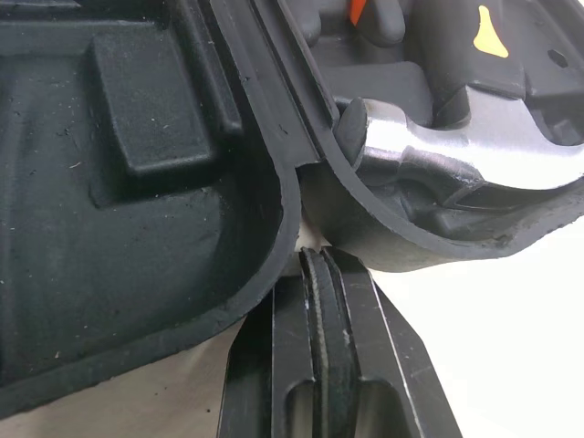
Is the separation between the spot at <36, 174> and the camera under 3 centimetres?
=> No.
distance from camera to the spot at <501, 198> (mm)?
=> 104
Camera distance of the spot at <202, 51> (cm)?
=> 9.5
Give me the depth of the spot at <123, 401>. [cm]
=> 7.9
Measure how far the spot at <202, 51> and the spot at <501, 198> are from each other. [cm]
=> 9.4
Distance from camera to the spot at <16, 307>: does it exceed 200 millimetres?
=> No.
